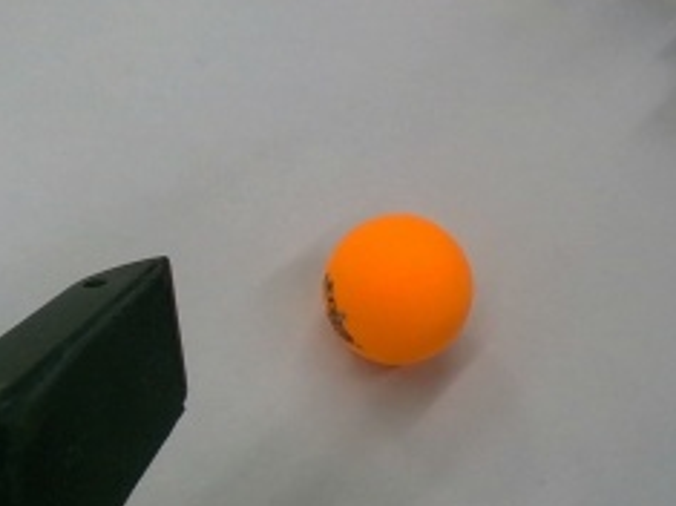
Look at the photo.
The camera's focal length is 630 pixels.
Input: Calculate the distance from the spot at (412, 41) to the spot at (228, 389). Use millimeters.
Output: 169 millimeters
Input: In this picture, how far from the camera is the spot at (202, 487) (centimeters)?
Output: 15.4 centimeters
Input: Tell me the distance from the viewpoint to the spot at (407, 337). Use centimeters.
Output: 15.4 centimeters
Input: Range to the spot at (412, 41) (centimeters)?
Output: 26.5 centimeters
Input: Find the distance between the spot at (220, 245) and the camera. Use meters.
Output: 0.195 meters
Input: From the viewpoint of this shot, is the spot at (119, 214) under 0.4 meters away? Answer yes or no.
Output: yes
